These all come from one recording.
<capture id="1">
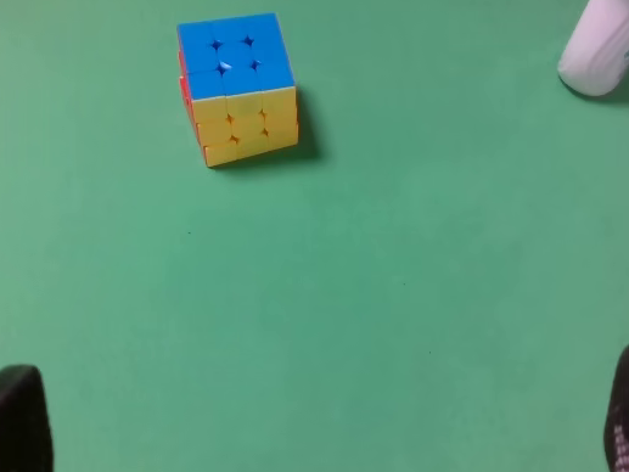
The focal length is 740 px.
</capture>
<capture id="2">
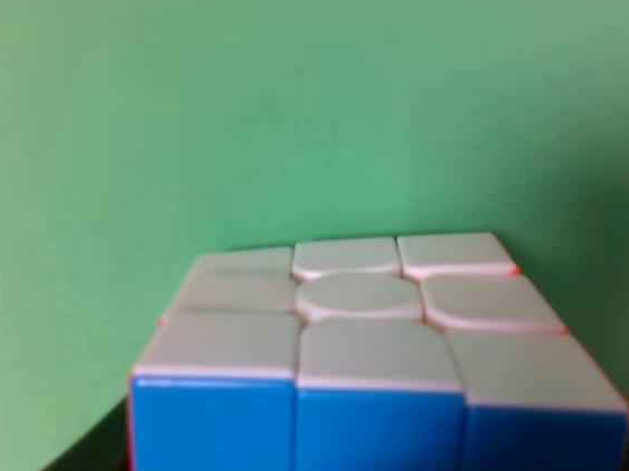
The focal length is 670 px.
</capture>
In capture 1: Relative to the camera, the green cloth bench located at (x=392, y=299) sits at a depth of 38.8cm.
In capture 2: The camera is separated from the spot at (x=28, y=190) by 15.4cm.
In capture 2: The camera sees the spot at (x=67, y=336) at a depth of 16.3cm.
